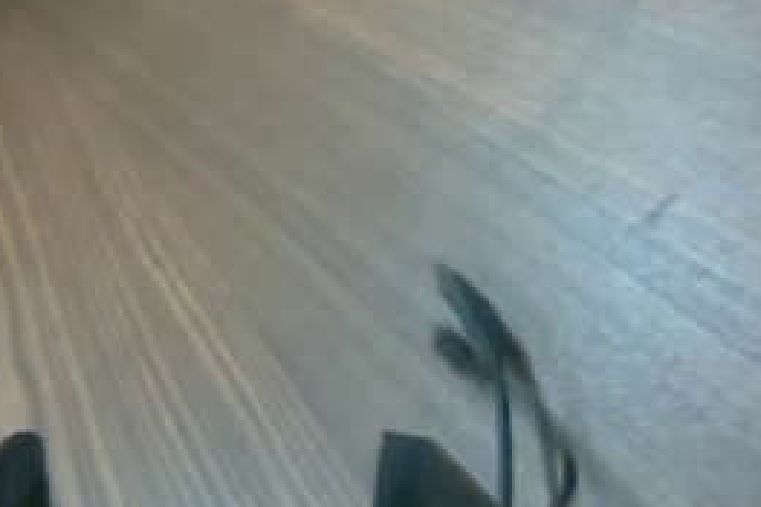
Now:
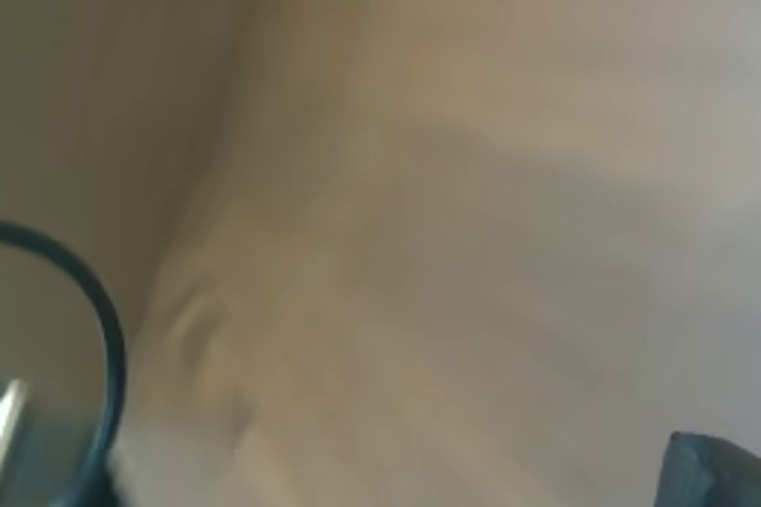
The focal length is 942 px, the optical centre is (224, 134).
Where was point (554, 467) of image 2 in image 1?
[265, 333]
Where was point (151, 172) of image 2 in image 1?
out of view
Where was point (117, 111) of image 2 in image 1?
out of view
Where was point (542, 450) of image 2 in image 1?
[259, 316]
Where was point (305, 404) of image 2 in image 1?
[36, 232]
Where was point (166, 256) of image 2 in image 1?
out of view
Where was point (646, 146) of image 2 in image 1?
[443, 58]
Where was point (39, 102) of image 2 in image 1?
out of view
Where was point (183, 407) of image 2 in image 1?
out of view
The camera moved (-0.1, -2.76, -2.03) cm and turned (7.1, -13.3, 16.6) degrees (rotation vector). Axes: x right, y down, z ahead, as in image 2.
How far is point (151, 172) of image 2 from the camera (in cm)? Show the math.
Same point in image 1: out of view, so can't triangulate
Depth: about 95.1 cm
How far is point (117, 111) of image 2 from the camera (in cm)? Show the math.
Same point in image 1: out of view, so can't triangulate
Depth: about 93.3 cm
